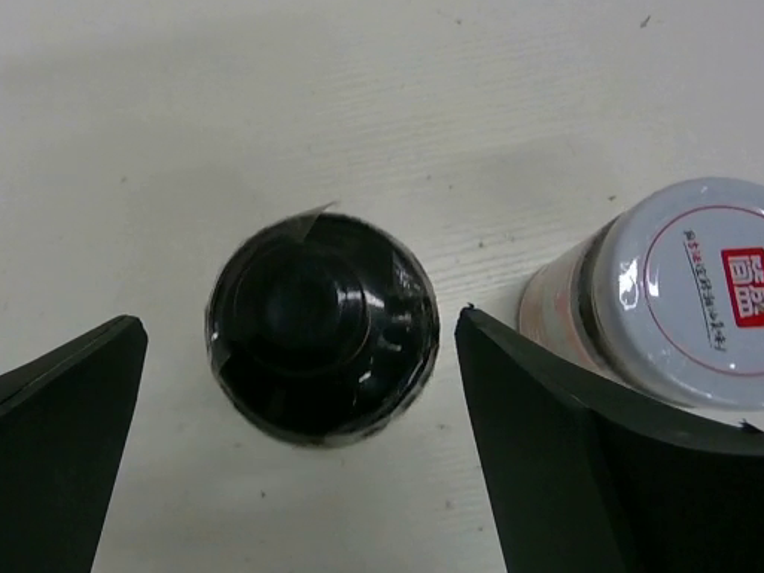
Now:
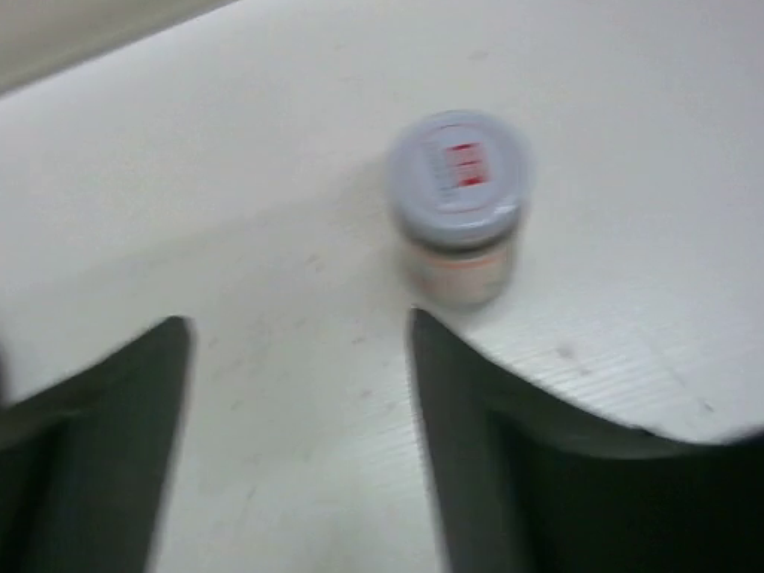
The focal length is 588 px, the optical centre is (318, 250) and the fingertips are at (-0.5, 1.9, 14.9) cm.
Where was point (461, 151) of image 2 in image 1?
[743, 259]
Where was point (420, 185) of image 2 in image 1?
[677, 306]
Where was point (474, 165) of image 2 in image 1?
out of view
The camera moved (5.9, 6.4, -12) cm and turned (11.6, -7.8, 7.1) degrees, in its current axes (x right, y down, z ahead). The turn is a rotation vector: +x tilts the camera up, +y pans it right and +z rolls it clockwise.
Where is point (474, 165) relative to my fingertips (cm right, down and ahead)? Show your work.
In image 1: out of view, so can't triangulate
Depth by eye ≈ 24.8 cm
Right of the camera = (x - centre x) · depth / focal length = (474 - 318) · 24.8 / 588 = 6.6 cm
Down from the camera = (y - centre y) · depth / focal length = (165 - 250) · 24.8 / 588 = -3.6 cm
From the fingertips = (right, down, depth) - fingertips = (6.6, -3.6, 24.8) - (-0.5, 1.9, 14.9) = (7.1, -5.5, 9.9) cm
Between the fingers? no
